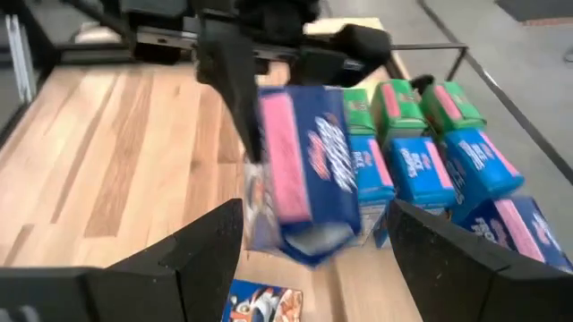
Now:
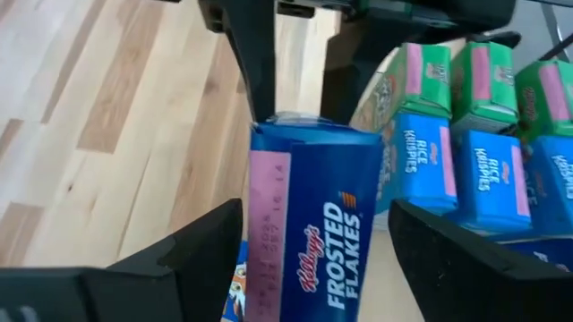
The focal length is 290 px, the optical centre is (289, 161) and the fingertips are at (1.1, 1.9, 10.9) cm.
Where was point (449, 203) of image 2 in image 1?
[389, 191]
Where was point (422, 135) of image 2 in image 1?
[356, 148]
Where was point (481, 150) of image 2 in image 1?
[403, 149]
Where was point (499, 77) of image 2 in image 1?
[404, 100]
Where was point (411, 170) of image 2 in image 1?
[354, 173]
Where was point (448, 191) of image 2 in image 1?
[386, 182]
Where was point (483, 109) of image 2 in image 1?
[398, 123]
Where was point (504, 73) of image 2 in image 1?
[407, 97]
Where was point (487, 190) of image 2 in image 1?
[415, 175]
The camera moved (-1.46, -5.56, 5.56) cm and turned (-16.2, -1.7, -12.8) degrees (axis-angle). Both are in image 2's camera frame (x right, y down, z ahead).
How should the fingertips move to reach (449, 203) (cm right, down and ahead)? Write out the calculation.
Same point in image 1: (389, 191)
Lens distortion: small
With the camera's turn undone = (389, 191) rotated by (16.2, 1.7, 12.8) degrees = (399, 132)
Shift in y = 132 - 203 = -71 px
Pixels from centre = 132 - 161 = -29 px
Depth = (focal length * move down - pixels from centre * move ahead) / shift = (290 * (-5.56) - (-29) * 5.56) / (-71) = (-1612.4 - (-161.24)) / (-71) = -1451.16 / (-71) = 20.4 cm
Right of the camera ~ 11.4 cm
Down from the camera ~ 3.0 cm
From the fingertips = (right, down, depth) - fingertips = (11.4, 3.0, 20.4) - (1.1, 1.9, 10.9) = (10.3, 1.1, 9.5) cm
Is that point where the fingertips would close? no
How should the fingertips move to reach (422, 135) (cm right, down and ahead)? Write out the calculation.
Same point in image 1: (356, 148)
Lens distortion: small
With the camera's turn undone = (356, 148) rotated by (16.2, 1.7, 12.8) degrees = (379, 80)
Shift in y = 80 - 135 = -55 px
Pixels from centre = 80 - 161 = -81 px
Depth = (focal length * move down - pixels from centre * move ahead) / shift = (290 * (-5.56) - (-81) * 5.56) / (-55) = (-1612.4 - (-450.36)) / (-55) = -1162.04 / (-55) = 21.1 cm
Right of the camera = (x - centre x) * depth / focal length = (422 - 289) * 21.1 / 290 = 9.7 cm
Down from the camera = (y - centre y) * depth / focal length = (135 - 161) * 21.1 / 290 = -1.9 cm
From the fingertips = (right, down, depth) - fingertips = (9.7, -1.9, 21.1) - (1.1, 1.9, 10.9) = (8.6, -3.8, 10.2) cm
Is that point where the fingertips would close? no
